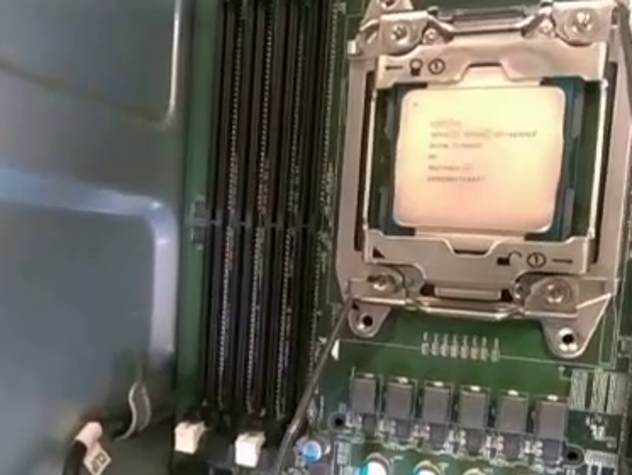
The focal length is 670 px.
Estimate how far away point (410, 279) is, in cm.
19.2
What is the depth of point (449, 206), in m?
0.182
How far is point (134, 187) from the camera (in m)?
0.197
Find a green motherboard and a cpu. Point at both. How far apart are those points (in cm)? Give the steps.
Green motherboard: at (458, 436), depth ~ 19.3 cm
Cpu: at (478, 158), depth ~ 17.8 cm
Difference in the image plane ~ 7.7 cm
Depth difference = 19.3 - 17.8 = 1.5 cm
Straight-line distance = sqrt(difference in the image plane**2 + depth difference**2) = sqrt(7.7**2 + 1.5**2) = 7.8 cm
